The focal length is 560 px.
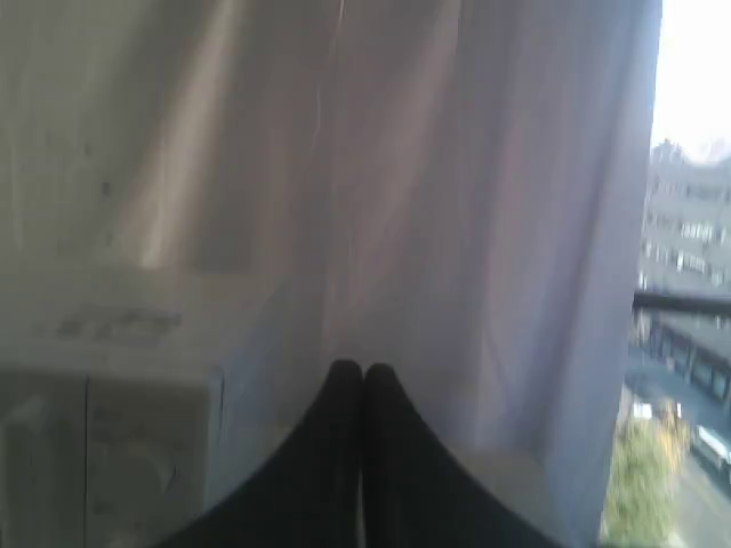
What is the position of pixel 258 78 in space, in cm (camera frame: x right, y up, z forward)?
(-13.6, 22.2, 73.1)

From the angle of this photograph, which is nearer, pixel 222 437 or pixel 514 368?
pixel 222 437

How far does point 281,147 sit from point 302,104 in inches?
2.45

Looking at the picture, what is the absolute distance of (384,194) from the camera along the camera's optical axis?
745mm

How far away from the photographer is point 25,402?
377 mm

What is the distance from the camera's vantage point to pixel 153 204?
0.775m

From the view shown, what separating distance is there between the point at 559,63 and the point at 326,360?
493mm

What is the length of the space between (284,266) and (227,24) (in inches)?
12.60

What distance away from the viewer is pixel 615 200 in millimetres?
691

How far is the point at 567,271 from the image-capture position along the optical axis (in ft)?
2.452

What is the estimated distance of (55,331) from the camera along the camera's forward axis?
18.87 inches

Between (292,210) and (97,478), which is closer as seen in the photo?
(97,478)

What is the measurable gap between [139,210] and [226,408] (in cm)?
47.4

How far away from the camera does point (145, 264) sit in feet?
2.563

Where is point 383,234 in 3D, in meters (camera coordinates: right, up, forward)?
(0.026, 0.020, 0.755)

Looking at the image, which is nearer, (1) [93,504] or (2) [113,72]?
(1) [93,504]

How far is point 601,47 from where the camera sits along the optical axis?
693 mm

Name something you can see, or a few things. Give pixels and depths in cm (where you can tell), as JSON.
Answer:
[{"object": "white curtain", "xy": [457, 171], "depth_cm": 73.0}, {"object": "window", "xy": [685, 344]}]
